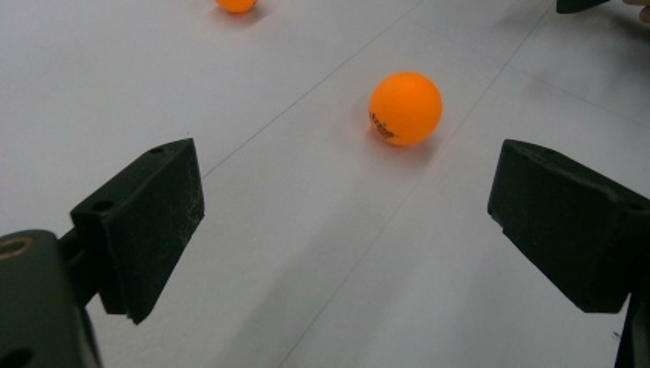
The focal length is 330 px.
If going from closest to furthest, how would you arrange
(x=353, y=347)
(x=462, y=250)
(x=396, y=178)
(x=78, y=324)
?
1. (x=78, y=324)
2. (x=353, y=347)
3. (x=462, y=250)
4. (x=396, y=178)

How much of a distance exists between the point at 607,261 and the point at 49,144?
239 mm

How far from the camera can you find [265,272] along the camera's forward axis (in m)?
0.149

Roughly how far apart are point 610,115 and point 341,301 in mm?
227

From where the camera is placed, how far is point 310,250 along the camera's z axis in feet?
0.512

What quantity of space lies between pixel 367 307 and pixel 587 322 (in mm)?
98

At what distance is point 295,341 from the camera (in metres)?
0.134

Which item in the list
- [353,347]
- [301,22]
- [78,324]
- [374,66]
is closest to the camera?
[78,324]

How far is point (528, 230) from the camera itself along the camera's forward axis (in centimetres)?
8.1

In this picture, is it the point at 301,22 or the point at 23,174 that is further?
the point at 301,22

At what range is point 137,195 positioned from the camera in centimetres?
6.6

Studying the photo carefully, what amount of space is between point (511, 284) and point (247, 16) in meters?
0.257

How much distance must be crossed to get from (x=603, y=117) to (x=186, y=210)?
10.63 inches

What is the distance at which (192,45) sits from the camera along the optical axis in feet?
0.779

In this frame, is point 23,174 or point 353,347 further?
point 23,174

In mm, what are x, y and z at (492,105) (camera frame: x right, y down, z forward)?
(114, -53, 223)

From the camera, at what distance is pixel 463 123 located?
0.692 ft

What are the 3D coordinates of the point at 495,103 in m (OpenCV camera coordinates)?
(0.117, -0.054, 0.224)

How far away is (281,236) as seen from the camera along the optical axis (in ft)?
0.522

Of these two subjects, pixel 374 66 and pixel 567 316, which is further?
pixel 374 66

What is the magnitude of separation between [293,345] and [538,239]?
0.323 ft

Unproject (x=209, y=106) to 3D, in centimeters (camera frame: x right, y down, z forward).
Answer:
(-7.0, -4.7, 20.4)

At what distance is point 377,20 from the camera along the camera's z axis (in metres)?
0.272
